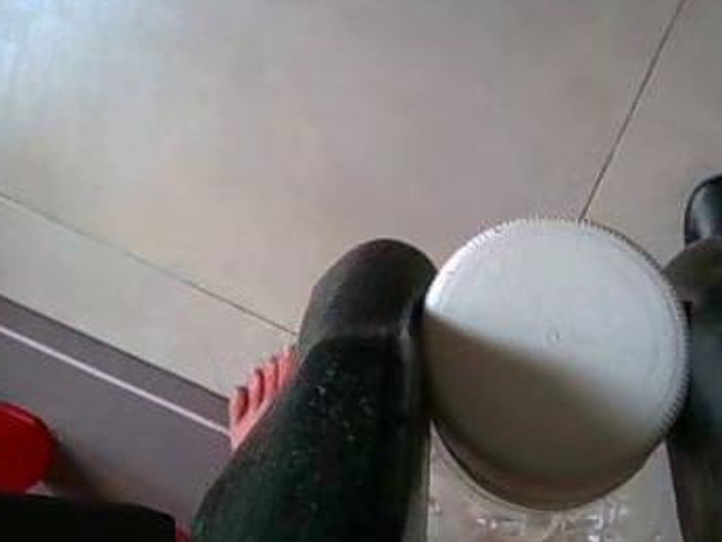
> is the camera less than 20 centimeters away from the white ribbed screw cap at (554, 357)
yes
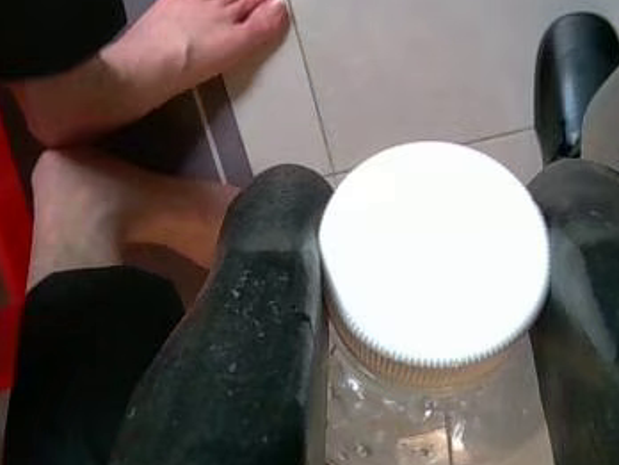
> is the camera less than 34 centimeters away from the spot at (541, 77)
no
